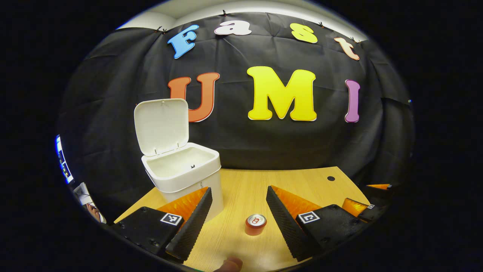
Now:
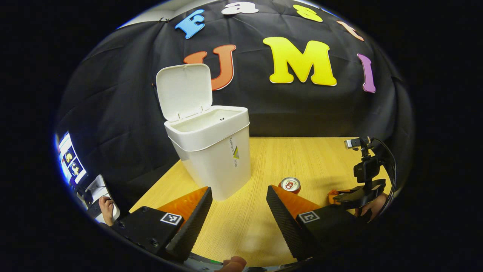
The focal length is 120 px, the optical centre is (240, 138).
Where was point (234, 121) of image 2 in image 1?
[204, 169]
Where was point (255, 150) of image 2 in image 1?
[230, 183]
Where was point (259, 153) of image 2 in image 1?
[233, 186]
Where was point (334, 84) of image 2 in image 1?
[314, 118]
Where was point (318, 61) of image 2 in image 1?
[300, 94]
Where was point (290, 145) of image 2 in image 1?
[265, 178]
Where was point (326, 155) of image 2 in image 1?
[300, 188]
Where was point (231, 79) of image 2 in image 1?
[211, 112]
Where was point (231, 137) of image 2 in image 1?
[201, 181]
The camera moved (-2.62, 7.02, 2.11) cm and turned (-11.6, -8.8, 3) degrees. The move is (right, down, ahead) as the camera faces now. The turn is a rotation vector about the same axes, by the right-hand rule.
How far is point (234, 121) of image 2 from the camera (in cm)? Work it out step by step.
Match in image 1: (204, 169)
Lens distortion: too large to triangulate
Depth by eye ≈ 26.9 cm
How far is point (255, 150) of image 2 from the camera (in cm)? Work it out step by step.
Match in image 1: (230, 183)
Lens distortion: too large to triangulate
Depth by eye ≈ 59.9 cm
